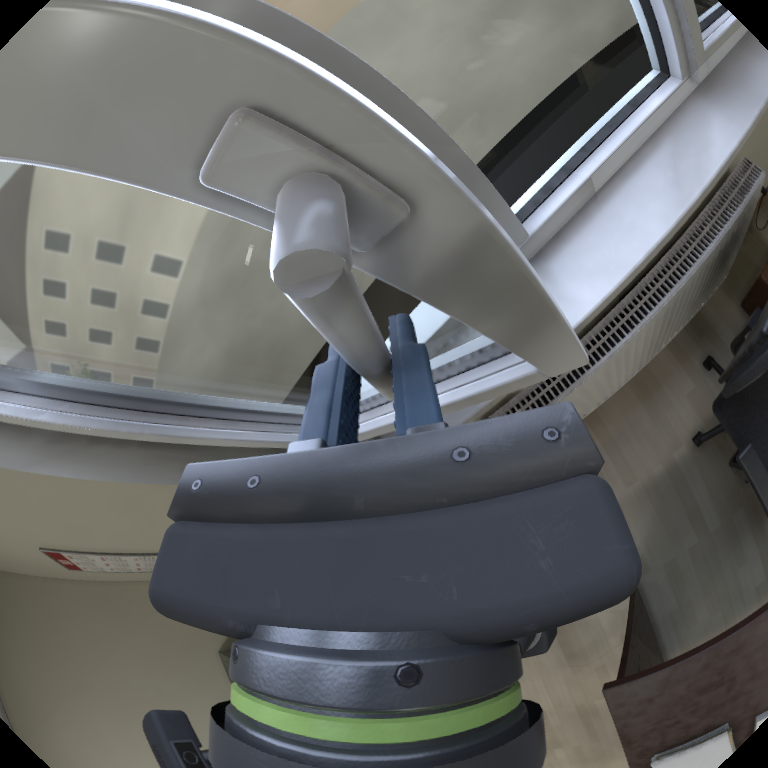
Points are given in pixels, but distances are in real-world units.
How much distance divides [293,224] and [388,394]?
11.0 cm

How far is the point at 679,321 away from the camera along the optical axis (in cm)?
59.3

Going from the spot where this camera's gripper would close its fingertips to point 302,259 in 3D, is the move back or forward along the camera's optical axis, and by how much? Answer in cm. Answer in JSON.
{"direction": "back", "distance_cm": 8.9}

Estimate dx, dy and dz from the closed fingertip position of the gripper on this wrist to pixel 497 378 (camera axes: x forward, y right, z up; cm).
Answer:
(22.9, 15.3, -1.7)

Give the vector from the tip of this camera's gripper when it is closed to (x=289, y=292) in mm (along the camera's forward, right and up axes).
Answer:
(-82, -19, -1)

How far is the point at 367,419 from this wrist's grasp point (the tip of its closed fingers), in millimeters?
404

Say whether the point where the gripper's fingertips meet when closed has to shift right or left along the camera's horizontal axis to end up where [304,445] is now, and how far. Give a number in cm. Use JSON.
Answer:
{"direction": "left", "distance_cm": 1.9}

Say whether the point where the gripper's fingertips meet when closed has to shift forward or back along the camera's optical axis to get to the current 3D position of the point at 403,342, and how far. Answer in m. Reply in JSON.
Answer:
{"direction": "back", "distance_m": 0.030}

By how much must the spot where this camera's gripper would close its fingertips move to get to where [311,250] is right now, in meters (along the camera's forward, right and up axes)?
(-0.091, -0.012, 0.006)

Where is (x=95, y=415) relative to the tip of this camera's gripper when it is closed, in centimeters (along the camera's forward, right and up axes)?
(15.8, -42.4, -7.1)

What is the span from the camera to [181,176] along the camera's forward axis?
0.222 feet

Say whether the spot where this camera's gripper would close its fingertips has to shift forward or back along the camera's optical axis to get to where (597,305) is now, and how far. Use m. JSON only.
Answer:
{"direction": "forward", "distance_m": 0.221}

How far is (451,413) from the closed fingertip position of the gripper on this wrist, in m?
0.415

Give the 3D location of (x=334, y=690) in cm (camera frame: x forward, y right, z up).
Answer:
(2.6, -0.7, -4.1)

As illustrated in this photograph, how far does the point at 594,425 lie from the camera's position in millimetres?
1138

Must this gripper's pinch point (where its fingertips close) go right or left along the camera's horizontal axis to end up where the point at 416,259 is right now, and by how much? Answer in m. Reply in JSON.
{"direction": "right", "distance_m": 0.019}

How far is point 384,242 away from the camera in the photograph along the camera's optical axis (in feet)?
0.394

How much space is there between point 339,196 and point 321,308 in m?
0.034

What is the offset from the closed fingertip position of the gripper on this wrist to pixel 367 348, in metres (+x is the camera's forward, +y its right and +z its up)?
(-0.052, -0.001, -0.012)
